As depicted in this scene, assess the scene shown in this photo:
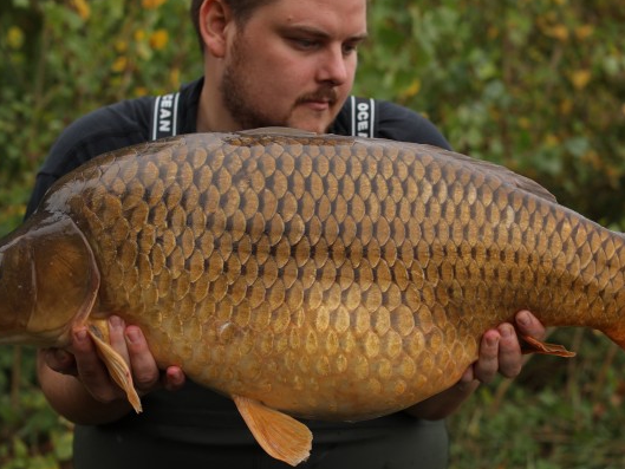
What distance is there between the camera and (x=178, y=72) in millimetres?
2925

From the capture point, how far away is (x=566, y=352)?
1539mm

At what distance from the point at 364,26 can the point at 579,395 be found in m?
1.84

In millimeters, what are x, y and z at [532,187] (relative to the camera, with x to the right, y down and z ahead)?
(292, -63, 1520)

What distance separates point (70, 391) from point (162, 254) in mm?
444

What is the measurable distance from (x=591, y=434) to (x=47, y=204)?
2064 millimetres

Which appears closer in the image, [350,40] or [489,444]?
[350,40]

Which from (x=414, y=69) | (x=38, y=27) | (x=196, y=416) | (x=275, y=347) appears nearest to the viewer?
(x=275, y=347)

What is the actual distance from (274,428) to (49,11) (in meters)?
1.59

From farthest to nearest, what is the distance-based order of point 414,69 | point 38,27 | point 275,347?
point 38,27 → point 414,69 → point 275,347

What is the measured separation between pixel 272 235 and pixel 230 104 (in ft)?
1.71

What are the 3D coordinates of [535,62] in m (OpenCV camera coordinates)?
(0.76, -0.58, 3.87)

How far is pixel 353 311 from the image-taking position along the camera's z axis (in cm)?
142

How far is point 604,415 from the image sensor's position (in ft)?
10.5

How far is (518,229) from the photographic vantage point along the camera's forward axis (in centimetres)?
147

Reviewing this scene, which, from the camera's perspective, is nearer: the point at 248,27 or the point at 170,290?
the point at 170,290

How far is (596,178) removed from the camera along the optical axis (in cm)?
381

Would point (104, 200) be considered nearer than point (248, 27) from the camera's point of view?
Yes

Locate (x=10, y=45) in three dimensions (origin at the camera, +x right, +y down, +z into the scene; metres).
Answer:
(-0.88, -0.55, 3.35)

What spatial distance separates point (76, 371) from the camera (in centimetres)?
160

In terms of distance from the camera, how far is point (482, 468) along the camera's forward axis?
10.2 feet

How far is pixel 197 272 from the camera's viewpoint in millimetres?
1420

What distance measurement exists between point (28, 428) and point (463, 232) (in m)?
1.79
